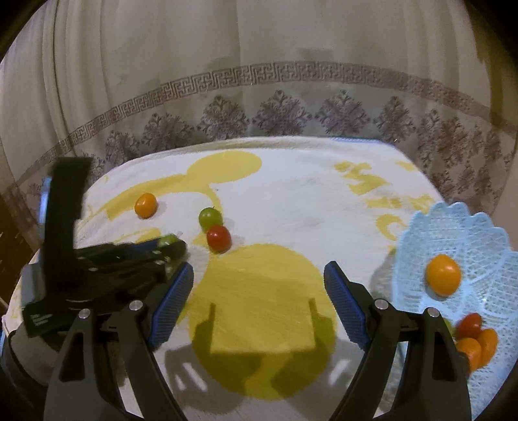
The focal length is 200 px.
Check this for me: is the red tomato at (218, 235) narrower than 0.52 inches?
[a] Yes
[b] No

b

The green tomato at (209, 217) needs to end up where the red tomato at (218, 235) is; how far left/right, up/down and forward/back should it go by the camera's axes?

0.6 inches to the right, 0.8 inches down and 1.0 inches back

